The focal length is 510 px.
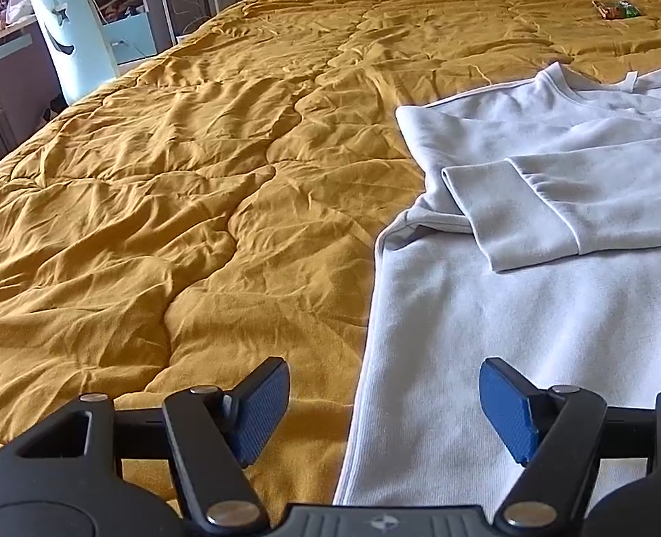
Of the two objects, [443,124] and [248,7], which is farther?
[248,7]

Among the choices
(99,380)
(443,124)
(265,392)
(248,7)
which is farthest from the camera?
(248,7)

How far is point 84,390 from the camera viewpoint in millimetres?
214

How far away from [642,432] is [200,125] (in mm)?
545

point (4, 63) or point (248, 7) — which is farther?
point (4, 63)

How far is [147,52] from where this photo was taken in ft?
5.634

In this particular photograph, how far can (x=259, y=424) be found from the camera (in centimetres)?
11.5

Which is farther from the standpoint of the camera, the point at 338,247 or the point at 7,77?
the point at 7,77

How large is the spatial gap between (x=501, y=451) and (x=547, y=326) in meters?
0.085

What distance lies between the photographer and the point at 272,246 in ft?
1.086

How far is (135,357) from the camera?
0.244m

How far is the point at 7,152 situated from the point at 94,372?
8.525 feet

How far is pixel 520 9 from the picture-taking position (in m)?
1.012

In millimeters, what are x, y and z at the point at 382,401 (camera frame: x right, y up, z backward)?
(20, -51, -191)

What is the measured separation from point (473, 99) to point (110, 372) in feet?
1.408

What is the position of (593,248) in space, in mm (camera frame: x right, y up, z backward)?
(151, 10, -264)

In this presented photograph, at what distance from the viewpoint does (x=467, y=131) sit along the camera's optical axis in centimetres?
43.5

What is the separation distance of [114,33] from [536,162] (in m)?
1.884

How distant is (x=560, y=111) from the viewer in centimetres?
44.8

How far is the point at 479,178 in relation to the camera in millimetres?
332

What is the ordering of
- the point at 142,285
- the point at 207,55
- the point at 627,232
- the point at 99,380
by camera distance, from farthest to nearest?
the point at 207,55 → the point at 142,285 → the point at 627,232 → the point at 99,380

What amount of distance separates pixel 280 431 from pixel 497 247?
0.169 m

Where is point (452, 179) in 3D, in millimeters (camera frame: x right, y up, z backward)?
(82, 60, -333)
